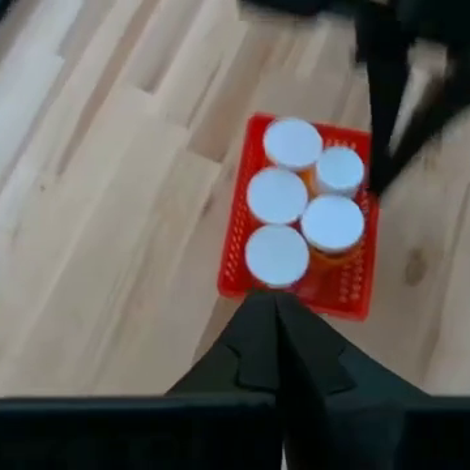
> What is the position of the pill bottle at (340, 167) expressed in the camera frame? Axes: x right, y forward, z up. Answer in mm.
(79, 321, 54)
